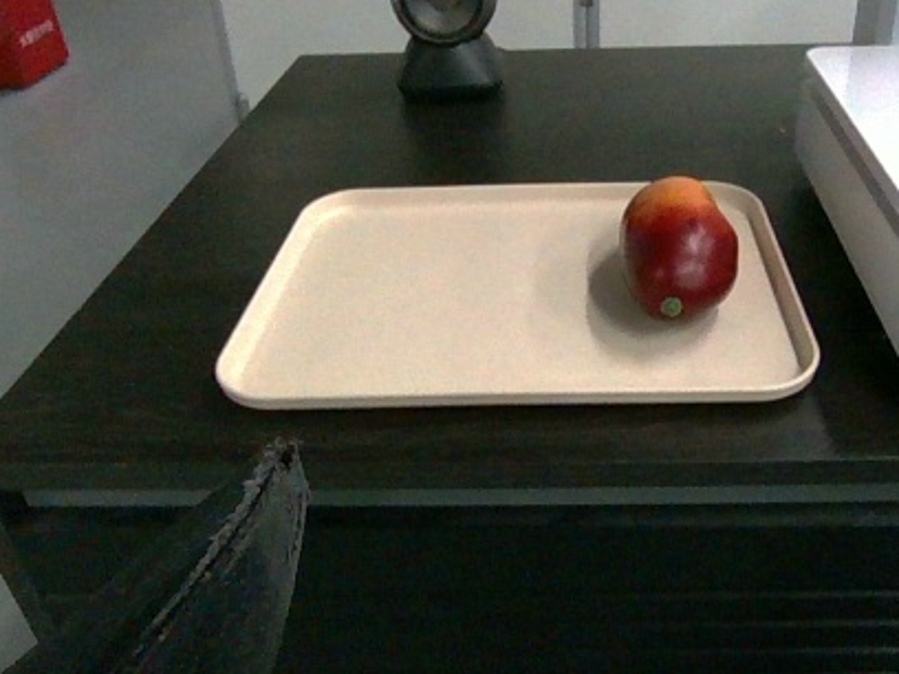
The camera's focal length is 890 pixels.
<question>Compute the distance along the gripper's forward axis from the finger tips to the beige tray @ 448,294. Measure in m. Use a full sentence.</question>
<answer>The axial distance from the jaws to the beige tray @ 448,294 is 0.356 m.</answer>
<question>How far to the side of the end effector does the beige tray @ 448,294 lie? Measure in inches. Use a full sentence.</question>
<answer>Measured sideways from the fingers, the position of the beige tray @ 448,294 is 3.2 in to the left.</answer>
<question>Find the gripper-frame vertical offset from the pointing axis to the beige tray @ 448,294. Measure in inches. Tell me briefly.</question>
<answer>Go 8.3 in down.</answer>
